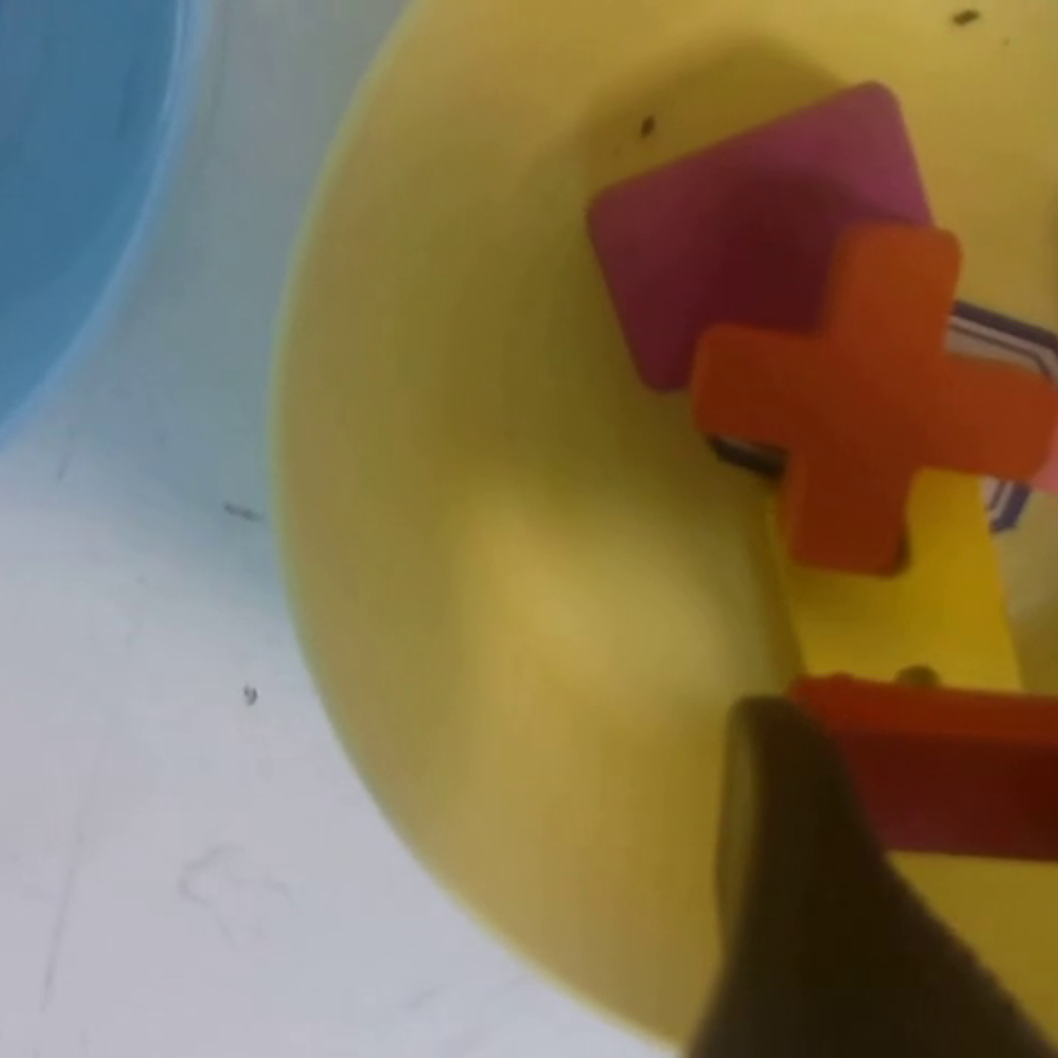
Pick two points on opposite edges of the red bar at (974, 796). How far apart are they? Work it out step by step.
Physical size ≈ 1.5 cm
Opposite edges: (969, 853), (984, 693)
Size in pixels = √((984 − 969)² + (853 − 693)²) = 161 px
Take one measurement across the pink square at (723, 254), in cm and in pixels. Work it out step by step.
Physical size ≈ 3.3 cm
Opposite edges: (613, 300), (918, 173)
Size in pixels = √((918 − 613)² + (300 − 173)²) = 330 px
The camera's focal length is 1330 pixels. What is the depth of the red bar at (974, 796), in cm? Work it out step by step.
Distance = focal length × physical size / size in pixels = 1330 × 1.5 / 161 = 12.4 cm
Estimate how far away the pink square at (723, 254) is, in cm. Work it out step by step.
Distance = focal length × physical size / size in pixels = 1330 × 3.3 / 330 = 13.3 cm
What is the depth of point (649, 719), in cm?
16.1
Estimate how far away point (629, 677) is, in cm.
16.1
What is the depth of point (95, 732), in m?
0.179
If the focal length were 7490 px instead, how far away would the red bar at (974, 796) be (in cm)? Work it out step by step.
Distance = focal length × physical size / size in pixels = 7490 × 1.5 / 161 = 69.8 cm
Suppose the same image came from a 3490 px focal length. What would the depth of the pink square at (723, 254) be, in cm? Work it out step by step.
Distance = focal length × physical size / size in pixels = 3490 × 3.3 / 330 = 34.9 cm
